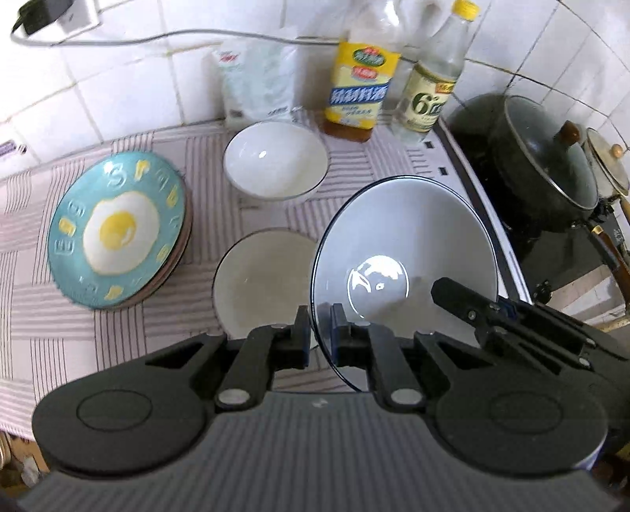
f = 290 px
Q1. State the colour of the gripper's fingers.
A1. The gripper's fingers are black.

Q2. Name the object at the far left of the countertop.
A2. It is a round plate with a fried egg design, sitting on top of a stack.

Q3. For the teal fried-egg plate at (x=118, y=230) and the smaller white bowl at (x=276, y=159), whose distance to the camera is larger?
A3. the smaller white bowl

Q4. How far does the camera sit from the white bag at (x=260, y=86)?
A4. 0.328 m

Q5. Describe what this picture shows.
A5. A black gripper holds a white bowl with a dark rim over a kitchen counter with other white bowls, a stack of plates, two bottles and a bag, next to a stove with pots on it.

